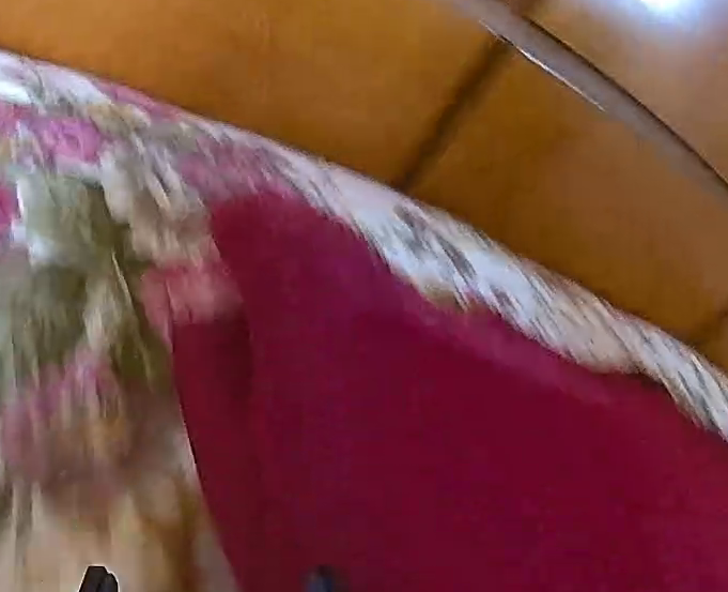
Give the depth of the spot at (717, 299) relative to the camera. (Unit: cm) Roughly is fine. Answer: Approximately 61 centimeters
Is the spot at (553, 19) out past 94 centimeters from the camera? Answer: No
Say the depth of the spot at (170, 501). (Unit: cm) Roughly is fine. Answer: Approximately 18 centimeters
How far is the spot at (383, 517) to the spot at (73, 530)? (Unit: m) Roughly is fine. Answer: Approximately 0.09 meters
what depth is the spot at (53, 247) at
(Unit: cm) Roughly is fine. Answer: Approximately 22 centimeters
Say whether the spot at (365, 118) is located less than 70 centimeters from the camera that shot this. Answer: Yes
